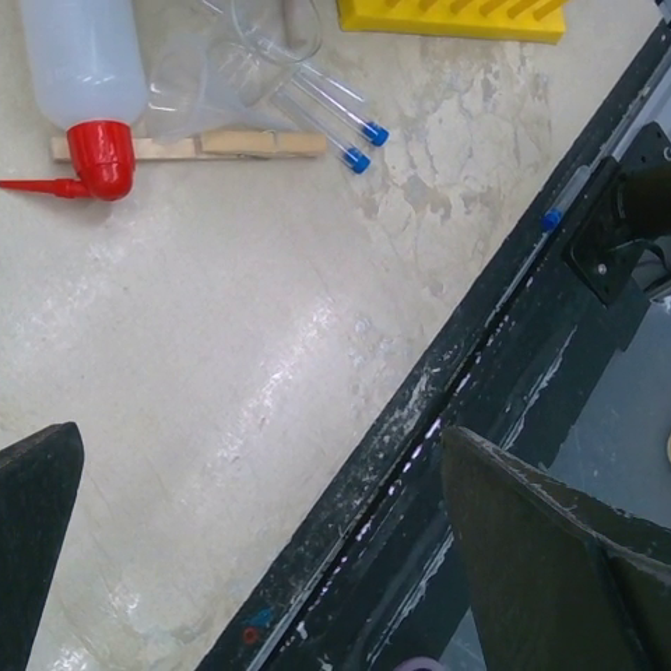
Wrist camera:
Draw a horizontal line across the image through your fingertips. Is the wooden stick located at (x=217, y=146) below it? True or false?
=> false
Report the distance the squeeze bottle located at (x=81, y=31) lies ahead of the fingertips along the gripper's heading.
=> 240 millimetres
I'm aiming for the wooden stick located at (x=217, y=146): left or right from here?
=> left
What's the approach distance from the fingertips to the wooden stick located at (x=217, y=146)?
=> 258 millimetres
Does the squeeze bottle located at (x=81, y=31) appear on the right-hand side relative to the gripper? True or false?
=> false
